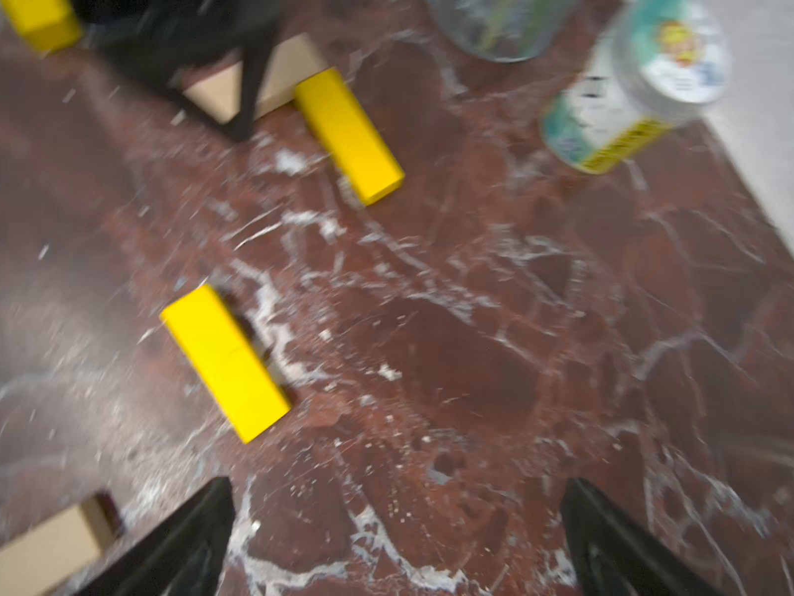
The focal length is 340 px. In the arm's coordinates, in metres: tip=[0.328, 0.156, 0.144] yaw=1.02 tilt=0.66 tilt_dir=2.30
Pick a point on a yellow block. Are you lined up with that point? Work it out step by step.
Yellow block: pixel (199, 321)
Spot straight below the gripper: (354, 413)
Error right in the picture ≈ -0.097 m
Error up in the picture ≈ 0.054 m
Picture right, in the arm's axes = (cos(yaw), sin(yaw)) = (cos(1.02), sin(1.02)) = (0.523, 0.852)
Picture up, in the arm's axes = (-sin(yaw), cos(yaw)) = (-0.852, 0.523)
Move = error right × picture right + error up × picture up = -0.097 × (0.523, 0.852) + 0.054 × (-0.852, 0.523) = (-0.097, -0.054) m
New position = tip + move = (0.328, 0.156) + (-0.097, -0.054) = (0.231, 0.102) m
Length of the move = √((-0.097)² + (-0.054)²) = 0.111 m
Lined up (within 0.02 m)? 0.111 ≥ 0.02, so no
